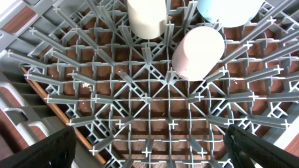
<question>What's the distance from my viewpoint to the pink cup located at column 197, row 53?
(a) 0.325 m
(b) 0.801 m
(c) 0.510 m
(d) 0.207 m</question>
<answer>(d) 0.207 m</answer>
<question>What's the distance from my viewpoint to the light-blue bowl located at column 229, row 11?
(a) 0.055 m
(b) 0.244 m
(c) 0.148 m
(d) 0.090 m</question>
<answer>(b) 0.244 m</answer>
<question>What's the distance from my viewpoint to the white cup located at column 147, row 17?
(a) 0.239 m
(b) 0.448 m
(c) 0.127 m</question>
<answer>(a) 0.239 m</answer>
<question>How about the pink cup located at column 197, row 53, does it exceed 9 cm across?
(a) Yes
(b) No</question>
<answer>(b) No</answer>
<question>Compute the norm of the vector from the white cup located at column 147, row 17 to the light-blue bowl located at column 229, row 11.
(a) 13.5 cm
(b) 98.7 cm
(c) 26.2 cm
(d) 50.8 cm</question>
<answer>(a) 13.5 cm</answer>
